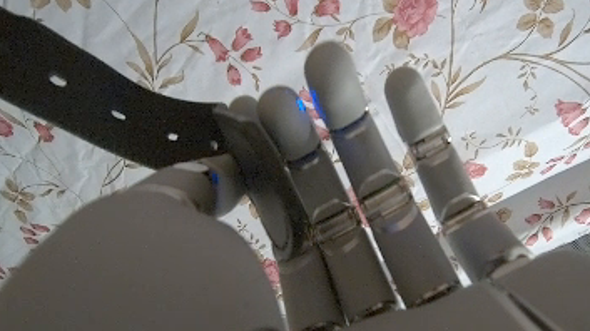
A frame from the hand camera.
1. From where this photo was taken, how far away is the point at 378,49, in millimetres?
423
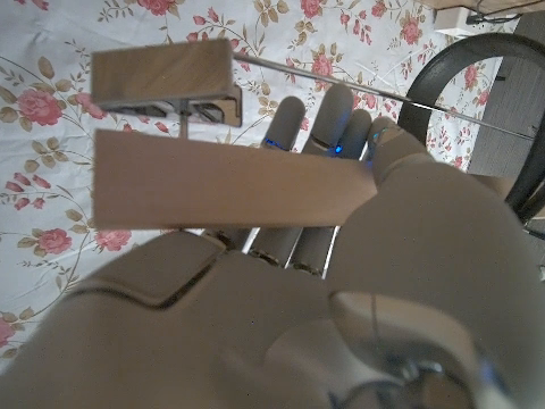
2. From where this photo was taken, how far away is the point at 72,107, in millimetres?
475
